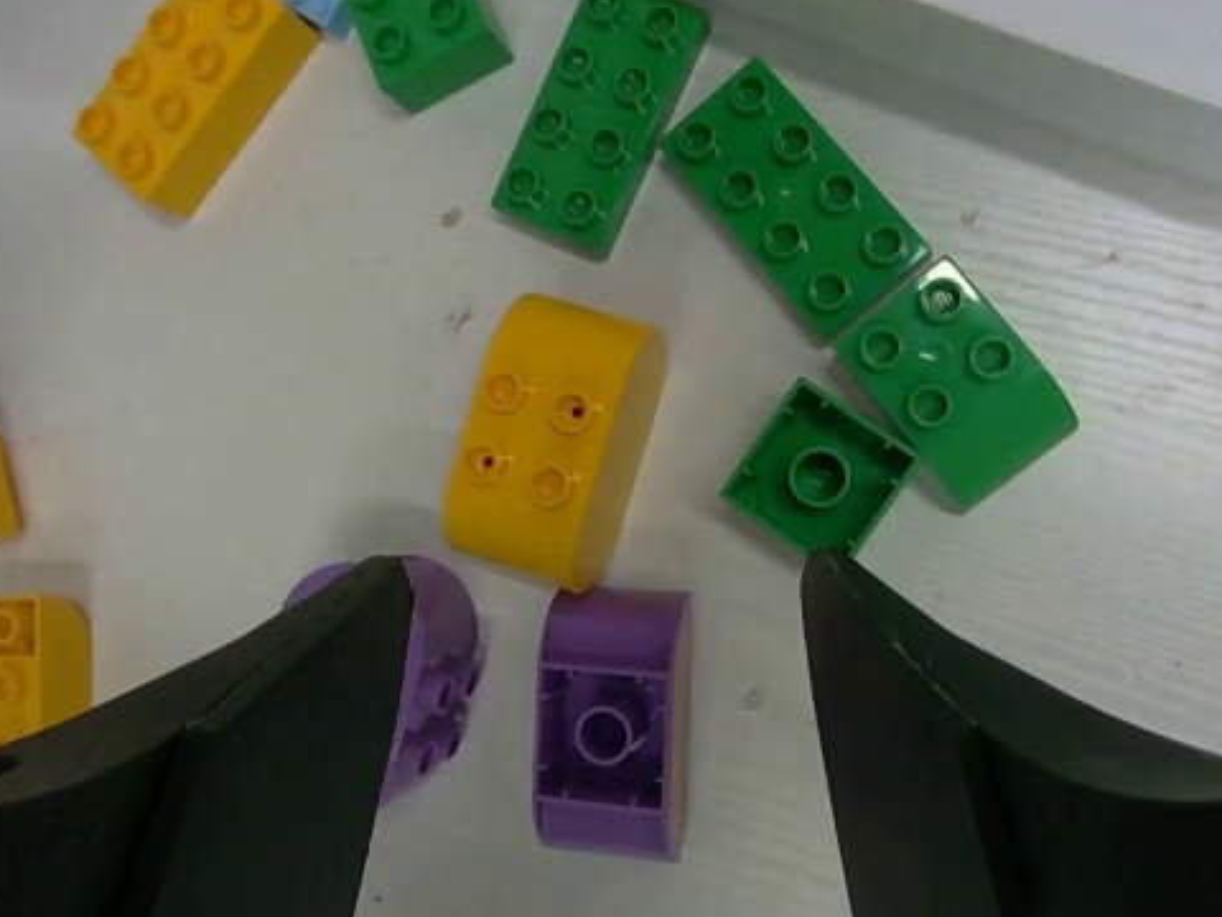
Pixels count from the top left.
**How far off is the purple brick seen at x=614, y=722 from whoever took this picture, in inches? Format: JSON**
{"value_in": 8.9}

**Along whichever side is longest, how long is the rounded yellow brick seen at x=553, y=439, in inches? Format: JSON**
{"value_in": 2.3}

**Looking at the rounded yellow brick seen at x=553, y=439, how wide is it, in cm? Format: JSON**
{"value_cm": 4.1}

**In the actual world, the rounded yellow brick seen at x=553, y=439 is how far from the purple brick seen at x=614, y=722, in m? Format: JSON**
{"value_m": 0.066}

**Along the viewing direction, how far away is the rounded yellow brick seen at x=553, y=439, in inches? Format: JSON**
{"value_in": 8.4}

